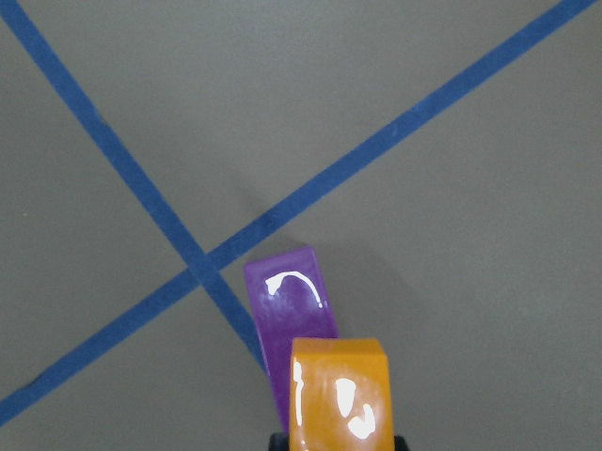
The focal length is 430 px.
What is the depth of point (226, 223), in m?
0.200
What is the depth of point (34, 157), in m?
0.198
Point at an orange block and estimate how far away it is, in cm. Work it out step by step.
Location: (341, 412)
Endpoints: (291, 394), (389, 394)
Span in the image = 389 − 291 = 98 px
Real span ≈ 3.1 cm
Depth = focal length × real span / span in the image = 430 × 3.1 / 98 = 13.6 cm
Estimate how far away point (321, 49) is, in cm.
19.9
